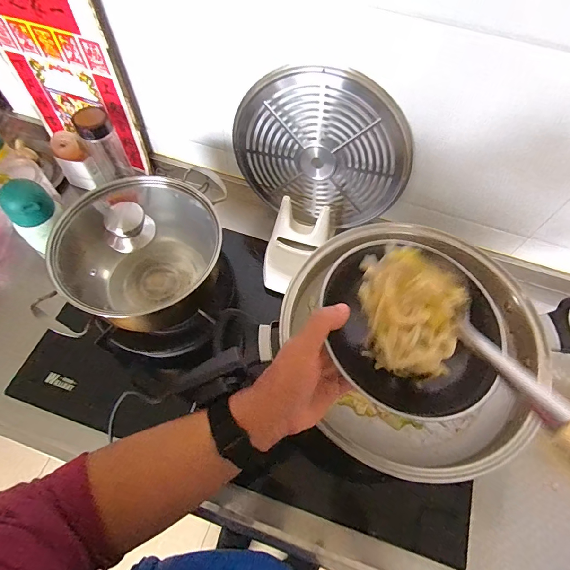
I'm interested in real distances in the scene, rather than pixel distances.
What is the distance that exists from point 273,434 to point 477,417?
0.34 metres

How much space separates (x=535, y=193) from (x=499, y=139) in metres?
0.12

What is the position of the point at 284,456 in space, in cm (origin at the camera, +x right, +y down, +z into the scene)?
(-0.1, 36.7, 78.7)

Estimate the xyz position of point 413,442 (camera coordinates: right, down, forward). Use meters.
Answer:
(0.178, 0.218, 0.507)

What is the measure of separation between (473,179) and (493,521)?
1.743 feet

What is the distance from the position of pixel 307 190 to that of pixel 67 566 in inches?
24.24

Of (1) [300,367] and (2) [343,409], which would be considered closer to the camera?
(1) [300,367]

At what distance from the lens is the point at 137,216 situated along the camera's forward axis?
0.48m

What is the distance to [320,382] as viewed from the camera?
0.37m

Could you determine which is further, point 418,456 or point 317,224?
point 317,224

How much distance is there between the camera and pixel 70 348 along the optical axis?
63.5 centimetres

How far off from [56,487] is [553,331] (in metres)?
0.61

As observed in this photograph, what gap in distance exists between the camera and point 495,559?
528 millimetres

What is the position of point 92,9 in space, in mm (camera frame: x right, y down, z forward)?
(-294, -423, 566)

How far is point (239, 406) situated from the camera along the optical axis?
32.4 cm

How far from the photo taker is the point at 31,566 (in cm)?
26.0

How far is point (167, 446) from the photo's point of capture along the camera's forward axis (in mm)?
315

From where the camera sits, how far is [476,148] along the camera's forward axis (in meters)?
0.57

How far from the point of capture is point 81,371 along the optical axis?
651 mm

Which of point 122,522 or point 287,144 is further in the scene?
point 287,144

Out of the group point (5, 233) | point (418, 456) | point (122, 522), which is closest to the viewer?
point (122, 522)

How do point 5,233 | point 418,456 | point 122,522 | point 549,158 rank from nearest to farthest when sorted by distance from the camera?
point 122,522 → point 418,456 → point 549,158 → point 5,233

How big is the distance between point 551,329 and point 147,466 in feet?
1.77
